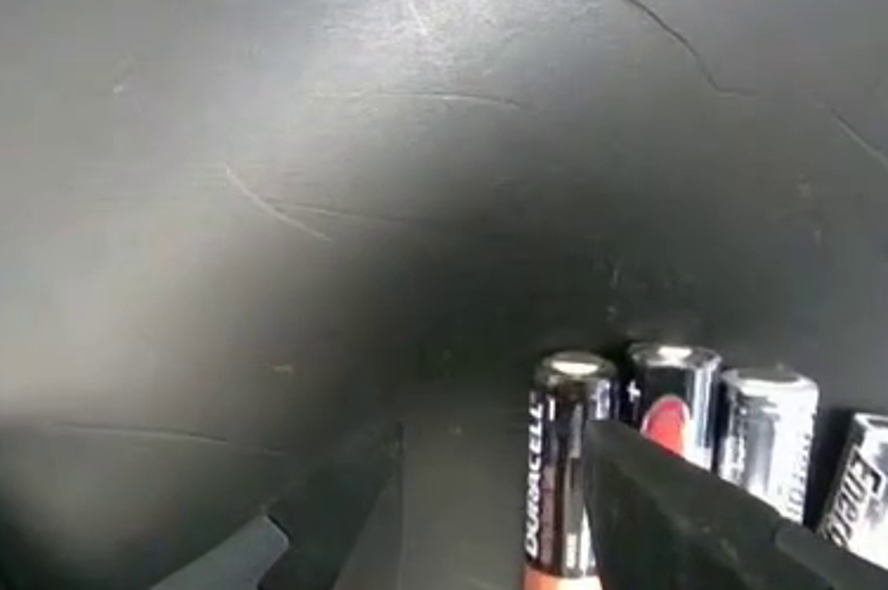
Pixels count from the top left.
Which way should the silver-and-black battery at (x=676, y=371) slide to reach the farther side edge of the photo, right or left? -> left
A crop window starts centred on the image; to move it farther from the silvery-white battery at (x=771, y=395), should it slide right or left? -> left
